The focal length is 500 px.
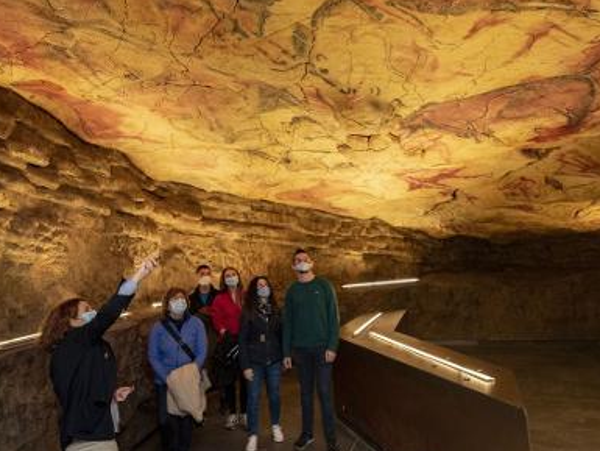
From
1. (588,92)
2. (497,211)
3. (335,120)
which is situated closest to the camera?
(588,92)

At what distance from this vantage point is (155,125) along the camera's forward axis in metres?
4.98

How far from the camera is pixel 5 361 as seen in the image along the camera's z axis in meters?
3.19

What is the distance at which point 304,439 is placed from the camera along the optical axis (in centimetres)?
440

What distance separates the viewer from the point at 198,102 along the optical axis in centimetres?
450

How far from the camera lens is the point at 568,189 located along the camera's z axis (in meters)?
6.50

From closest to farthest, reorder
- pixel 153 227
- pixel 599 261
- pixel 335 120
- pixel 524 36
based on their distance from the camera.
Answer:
pixel 524 36, pixel 335 120, pixel 153 227, pixel 599 261

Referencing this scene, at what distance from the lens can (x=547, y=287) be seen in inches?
386

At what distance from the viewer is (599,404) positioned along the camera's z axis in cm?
530

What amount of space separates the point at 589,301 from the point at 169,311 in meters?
8.96

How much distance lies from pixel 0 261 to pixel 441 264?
859cm

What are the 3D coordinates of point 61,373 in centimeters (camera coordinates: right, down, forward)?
(-118, 74, 264)

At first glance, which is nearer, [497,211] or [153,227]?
[153,227]

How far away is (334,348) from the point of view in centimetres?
418

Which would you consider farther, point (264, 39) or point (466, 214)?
point (466, 214)

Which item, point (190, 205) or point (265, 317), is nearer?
point (265, 317)

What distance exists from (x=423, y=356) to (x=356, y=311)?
5496mm

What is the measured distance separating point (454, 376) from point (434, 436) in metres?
0.53

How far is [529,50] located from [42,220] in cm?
422

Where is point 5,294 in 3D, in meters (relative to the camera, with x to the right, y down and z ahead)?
(-2.25, 0.53, 4.14)

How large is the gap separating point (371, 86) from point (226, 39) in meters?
1.23

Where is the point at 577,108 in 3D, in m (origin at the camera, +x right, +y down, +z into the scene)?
(2.49, -1.05, 4.21)

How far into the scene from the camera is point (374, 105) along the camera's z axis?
436cm
